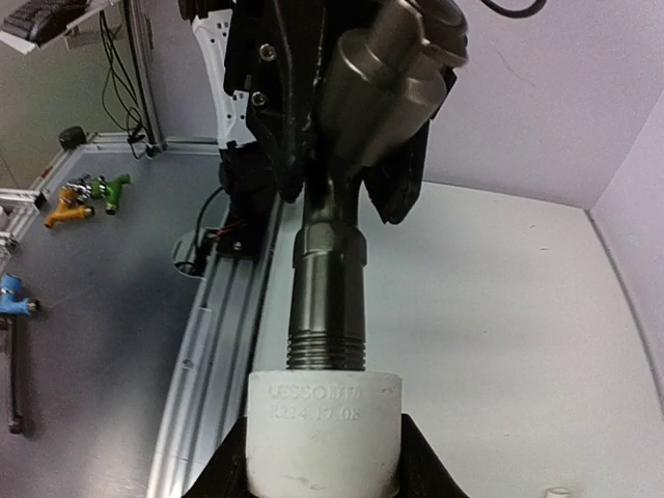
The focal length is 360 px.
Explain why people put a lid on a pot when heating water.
A lid traps heat and steam, so the water boils faster.
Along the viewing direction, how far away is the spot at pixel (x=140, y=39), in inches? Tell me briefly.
Estimated at 20.1 in.
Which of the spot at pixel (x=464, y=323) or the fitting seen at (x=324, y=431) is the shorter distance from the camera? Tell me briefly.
The fitting seen at (x=324, y=431), I think.
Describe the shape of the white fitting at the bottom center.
It is a short, wide cylinder.
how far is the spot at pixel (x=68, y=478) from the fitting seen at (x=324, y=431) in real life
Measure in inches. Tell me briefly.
Approximately 18.2 in.
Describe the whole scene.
A dark metal faucet-like part is held upright by a black gripper, with its threaded end at a white fitting in the foreground. Behind it is a work area with a grey surface on the left, a white panel on the right and metal framing. Several colorful tap-like parts lie on the grey surface, and part of a keyboard is visible at the top left.
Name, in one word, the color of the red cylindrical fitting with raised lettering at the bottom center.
White.
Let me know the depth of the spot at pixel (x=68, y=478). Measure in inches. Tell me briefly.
Roughly 11.8 in from the viewpoint.
